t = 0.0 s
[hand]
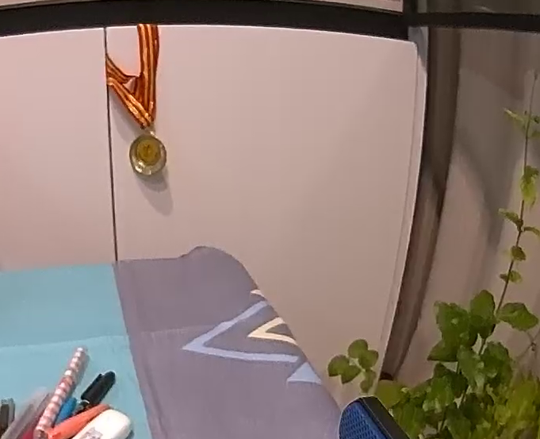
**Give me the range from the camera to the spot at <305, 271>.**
About 87.1 centimeters.

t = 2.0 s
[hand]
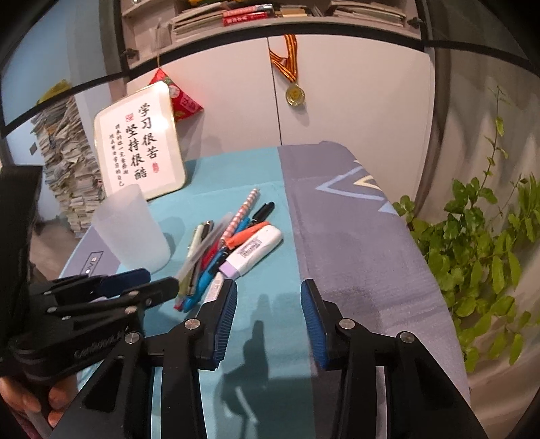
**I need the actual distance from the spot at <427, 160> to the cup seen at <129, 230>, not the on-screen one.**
About 88.0 centimeters.

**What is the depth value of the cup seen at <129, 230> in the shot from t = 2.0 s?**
About 18.4 centimeters.

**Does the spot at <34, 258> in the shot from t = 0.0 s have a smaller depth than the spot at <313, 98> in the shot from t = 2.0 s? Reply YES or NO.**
NO.

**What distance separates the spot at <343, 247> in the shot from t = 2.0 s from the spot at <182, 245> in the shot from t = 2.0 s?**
About 20.2 centimeters.

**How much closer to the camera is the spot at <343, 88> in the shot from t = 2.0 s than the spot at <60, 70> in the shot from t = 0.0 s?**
18.1 centimeters.

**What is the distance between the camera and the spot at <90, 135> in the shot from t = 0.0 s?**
About 69.8 centimeters.

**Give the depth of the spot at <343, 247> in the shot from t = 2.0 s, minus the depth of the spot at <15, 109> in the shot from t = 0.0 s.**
-42.7 centimeters.

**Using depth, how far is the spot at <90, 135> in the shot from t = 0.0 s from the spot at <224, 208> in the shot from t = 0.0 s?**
About 24.3 centimeters.

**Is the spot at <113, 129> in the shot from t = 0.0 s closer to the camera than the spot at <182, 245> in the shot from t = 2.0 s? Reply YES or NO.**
NO.

